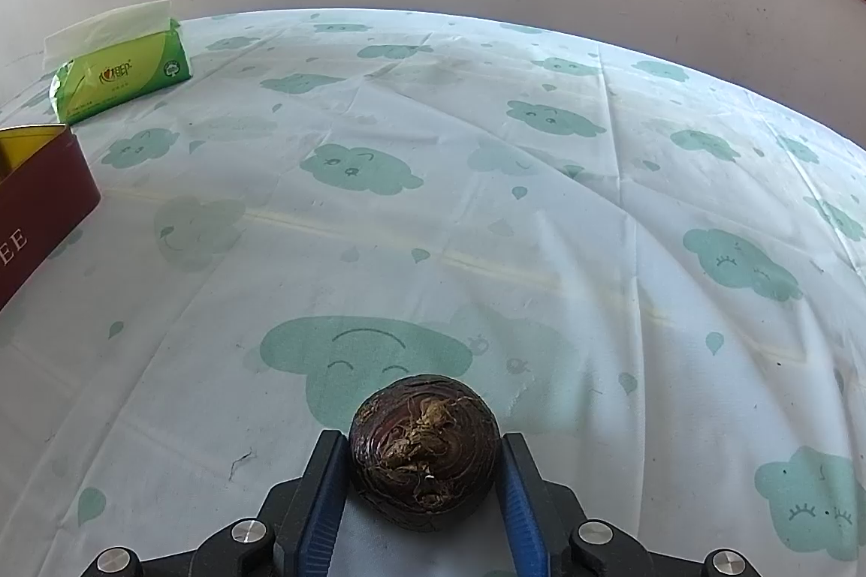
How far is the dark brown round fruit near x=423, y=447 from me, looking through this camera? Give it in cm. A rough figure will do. 10 cm
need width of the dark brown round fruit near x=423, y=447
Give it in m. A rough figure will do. 0.04 m
